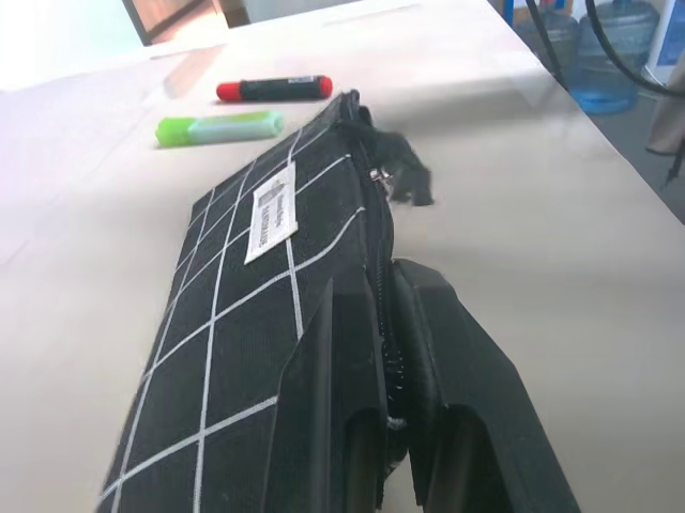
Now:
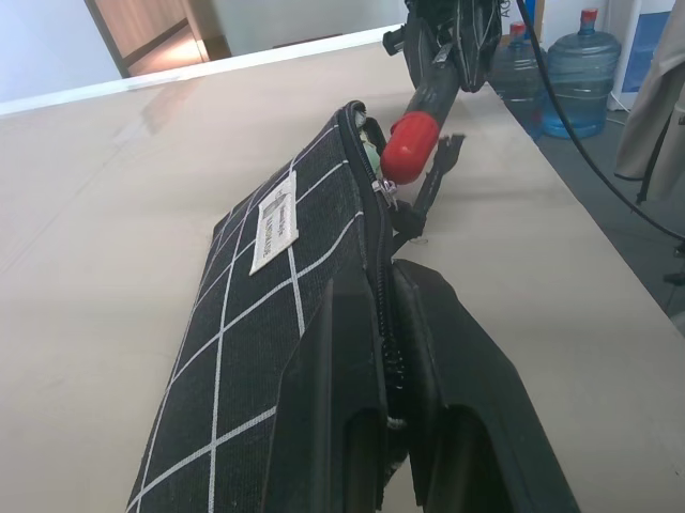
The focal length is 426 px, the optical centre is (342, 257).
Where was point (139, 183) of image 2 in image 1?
[161, 149]
